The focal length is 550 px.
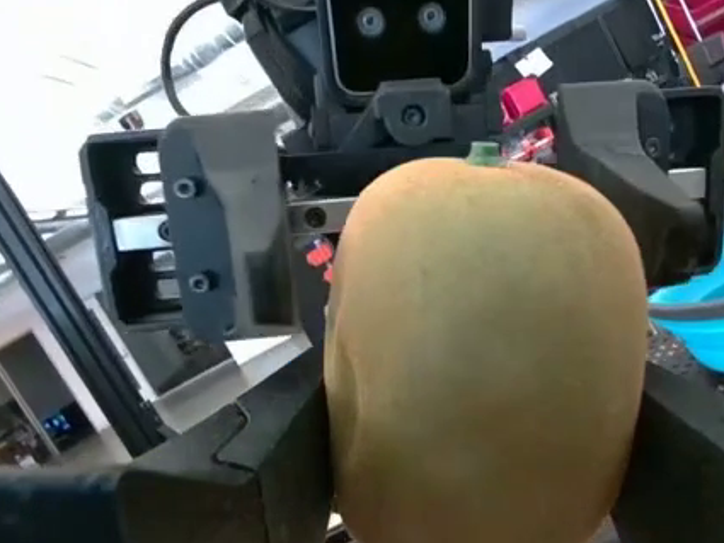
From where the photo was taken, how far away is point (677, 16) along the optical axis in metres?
4.190

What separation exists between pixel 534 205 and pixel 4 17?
13.990ft

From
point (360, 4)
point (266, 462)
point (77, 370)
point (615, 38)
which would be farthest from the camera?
point (615, 38)

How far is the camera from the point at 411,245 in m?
0.069

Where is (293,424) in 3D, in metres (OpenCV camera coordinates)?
(-0.008, 0.019, 0.071)

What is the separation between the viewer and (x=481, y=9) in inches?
6.52

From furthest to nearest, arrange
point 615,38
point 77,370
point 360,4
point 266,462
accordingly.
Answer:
1. point 615,38
2. point 77,370
3. point 360,4
4. point 266,462

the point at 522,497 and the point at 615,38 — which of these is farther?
the point at 615,38

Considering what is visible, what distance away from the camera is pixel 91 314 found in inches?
26.39

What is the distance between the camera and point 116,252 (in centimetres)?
15.9

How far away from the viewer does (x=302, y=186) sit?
16.3cm

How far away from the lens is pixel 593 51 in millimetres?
4226

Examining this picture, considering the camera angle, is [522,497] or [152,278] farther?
[152,278]

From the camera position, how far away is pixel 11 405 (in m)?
4.692

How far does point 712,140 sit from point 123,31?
14.339 feet

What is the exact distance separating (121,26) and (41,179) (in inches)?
54.74

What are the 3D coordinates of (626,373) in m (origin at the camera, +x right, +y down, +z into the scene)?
(0.034, 0.013, 0.069)

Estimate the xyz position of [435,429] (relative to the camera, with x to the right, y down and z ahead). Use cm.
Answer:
(0.9, 2.0, 7.0)

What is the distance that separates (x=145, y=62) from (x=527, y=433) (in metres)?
4.611

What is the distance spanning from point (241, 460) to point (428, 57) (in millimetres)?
145

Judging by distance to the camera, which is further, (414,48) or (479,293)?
(414,48)

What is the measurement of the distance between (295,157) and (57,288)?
23.28 inches

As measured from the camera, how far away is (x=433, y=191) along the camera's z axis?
71 mm
